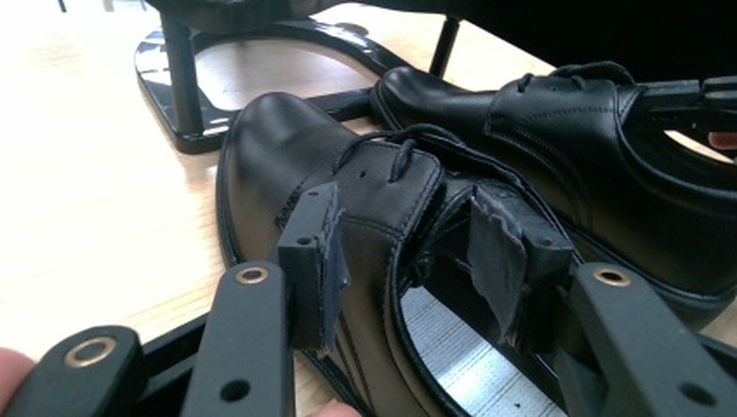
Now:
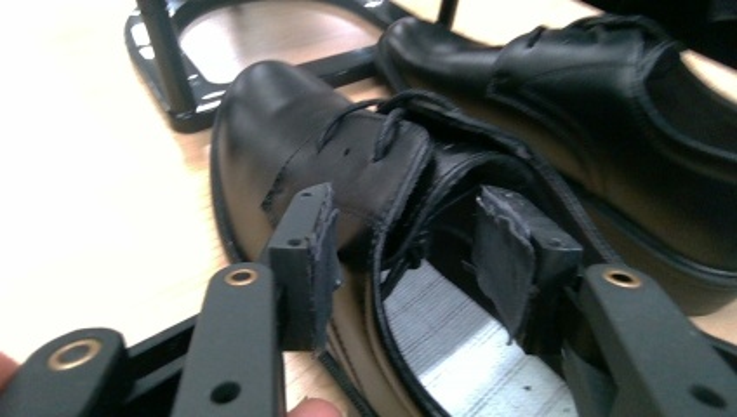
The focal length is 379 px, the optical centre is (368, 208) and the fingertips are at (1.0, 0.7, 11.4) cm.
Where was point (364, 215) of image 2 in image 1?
[382, 227]
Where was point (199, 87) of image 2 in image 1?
[206, 112]
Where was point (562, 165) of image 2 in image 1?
[552, 200]
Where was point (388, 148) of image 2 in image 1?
[403, 171]
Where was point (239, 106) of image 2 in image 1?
[248, 132]
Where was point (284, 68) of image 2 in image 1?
[293, 100]
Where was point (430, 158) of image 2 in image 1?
[441, 181]
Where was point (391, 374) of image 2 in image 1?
[410, 374]
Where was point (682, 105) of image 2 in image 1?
[655, 146]
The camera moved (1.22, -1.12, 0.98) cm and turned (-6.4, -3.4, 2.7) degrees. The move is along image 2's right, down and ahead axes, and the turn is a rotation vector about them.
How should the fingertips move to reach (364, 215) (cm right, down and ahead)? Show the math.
In image 1: (382, 227)
Lens distortion: small
Corrected for the turn = (382, 227) rotated by (6.4, 3.4, -2.7) degrees = (405, 183)
Parallax in x = 405 − 364 = 41 px
Pixels from centre = 405 − 368 = 37 px
Depth = (focal length × move right − pixels from centre × move ahead) ÷ parallax = (379 × 1.22 − 37 × 0.98) ÷ 41 = (462.38 − 36.26) ÷ 41 = 426.12 ÷ 41 = 10.4 cm
Right of the camera = (x − centre x) × depth ÷ focal length = (364 − 368) × 10.4 ÷ 379 = -0.1 cm
Down from the camera = (y − centre y) × depth ÷ focal length = (215 − 208) × 10.4 ÷ 379 = 0.2 cm
Offset = (right, down, depth) − fingertips = (-0.1, 0.2, 10.4) − (1.0, 0.7, 11.4) = (-1.1, -0.5, -1.0) cm
If I closed now, would that point be between the fingertips? yes
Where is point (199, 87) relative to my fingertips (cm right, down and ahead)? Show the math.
In image 1: (206, 112)
Lens distortion: small
Corrected for the turn = (206, 112) rotated by (6.4, 3.4, -2.7) degrees = (222, 76)
Parallax in x = 222 − 199 = 23 px
Pixels from centre = 222 − 368 = -146 px
Depth = (focal length × move right − pixels from centre × move ahead) ÷ parallax = (379 × 1.22 − (-146) × 0.98) ÷ 23 = (462.38 − (-143.08)) ÷ 23 = 605.46 ÷ 23 = 26.3 cm
Right of the camera ≈ -11.9 cm
Down from the camera ≈ -8.5 cm
Offset = (right, down, depth) − fingertips = (-11.9, -8.5, 26.3) − (1.0, 0.7, 11.4) = (-12.9, -9.2, 14.9) cm
If I closed now, would that point be between the fingertips? no
